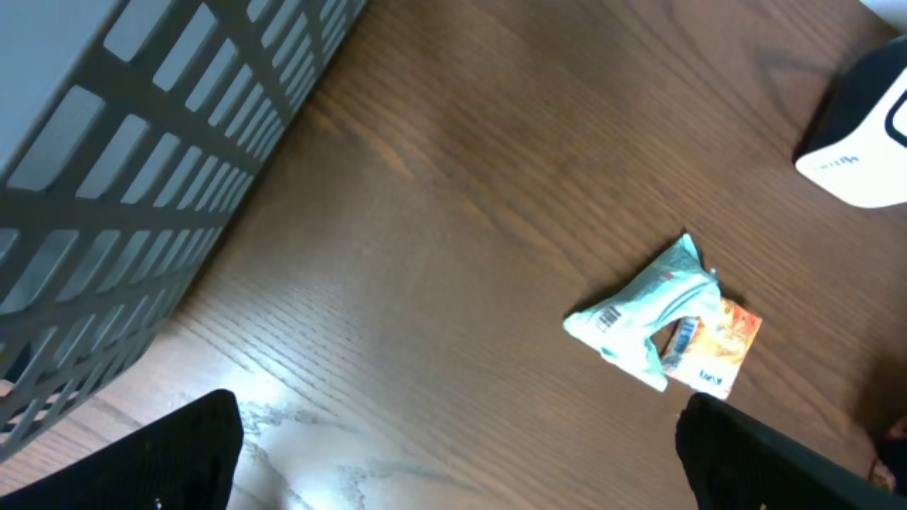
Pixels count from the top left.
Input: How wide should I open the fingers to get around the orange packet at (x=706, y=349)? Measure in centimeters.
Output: Close to 5.7 centimeters.
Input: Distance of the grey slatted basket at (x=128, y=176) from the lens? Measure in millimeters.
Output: It's roughly 143 millimeters from the lens.
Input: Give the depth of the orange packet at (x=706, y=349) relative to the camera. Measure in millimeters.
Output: 357 millimeters, roughly.
